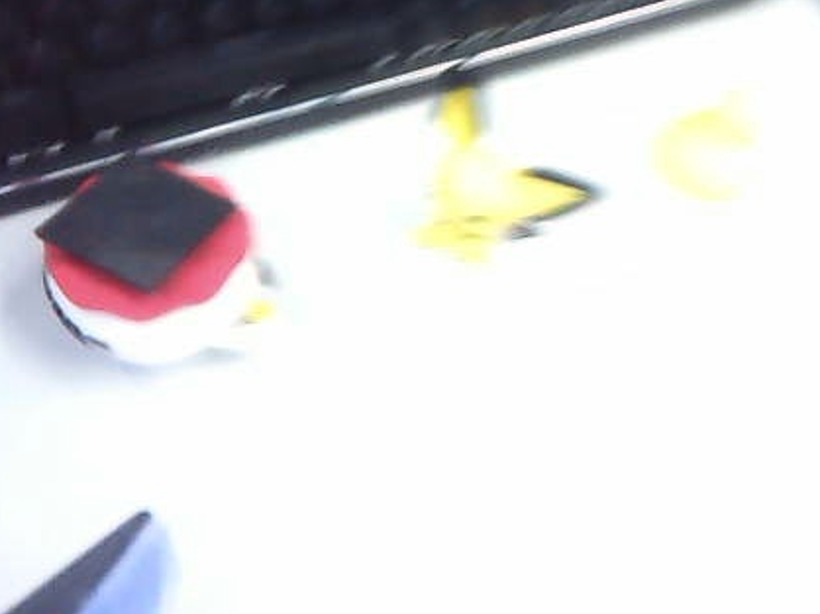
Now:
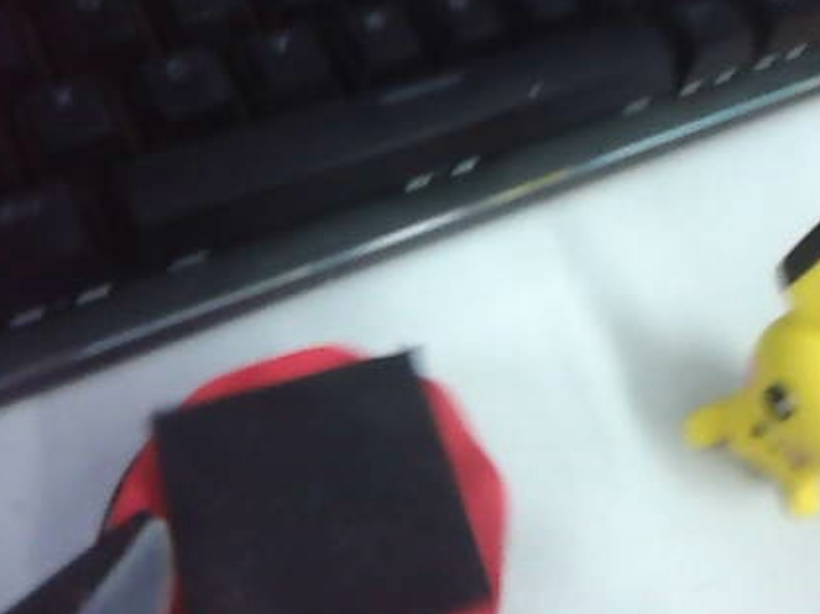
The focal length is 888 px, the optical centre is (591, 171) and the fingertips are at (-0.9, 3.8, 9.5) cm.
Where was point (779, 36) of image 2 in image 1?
[468, 23]
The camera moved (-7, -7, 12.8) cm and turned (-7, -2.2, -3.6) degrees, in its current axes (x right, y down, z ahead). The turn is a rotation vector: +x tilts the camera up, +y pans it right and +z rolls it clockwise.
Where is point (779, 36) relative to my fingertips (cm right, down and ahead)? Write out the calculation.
Match in image 1: (468, 23)
Lens distortion: small
Corrected for the turn = (468, 23) rotated by (7, 2.2, 3.6) degrees = (513, -97)
Disparity in x = 513 - 779 = -266 px
Pixels from centre = 513 - 591 = -78 px
Depth = (focal length * move right - pixels from centre * move ahead) / disparity = (888 * (-7) - (-78) * 12.8) / (-266) = (-6216 - (-998.4)) / (-266) = -5217.6 / (-266) = 19.6 cm
Right of the camera = (x - centre x) * depth / focal length = (779 - 591) * 19.6 / 888 = 4.1 cm
Down from the camera = (y - centre y) * depth / focal length = (36 - 171) * 19.6 / 888 = -3.0 cm
From the fingertips = (right, down, depth) - fingertips = (4.1, -3.0, 19.6) - (-0.9, 3.8, 9.5) = (5.0, -6.8, 10.1) cm
Is that point where the fingertips would close? no
